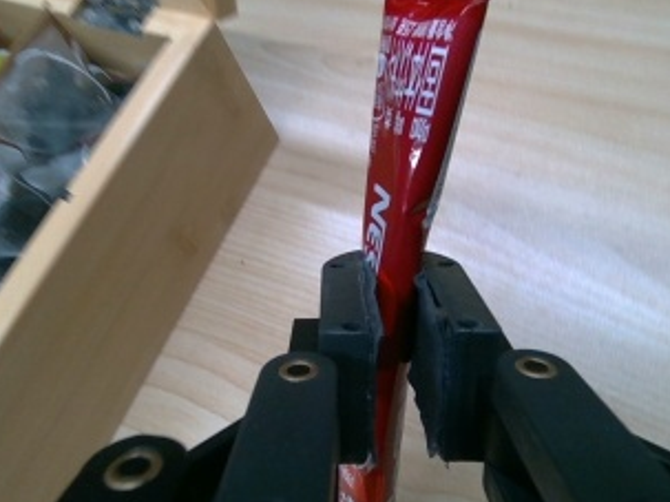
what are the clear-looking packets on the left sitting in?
they're in the wooden box.
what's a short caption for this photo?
gripper holding a slim packet
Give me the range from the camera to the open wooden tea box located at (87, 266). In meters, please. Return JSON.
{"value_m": 0.162}
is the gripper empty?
no, there's something held between its jaws.
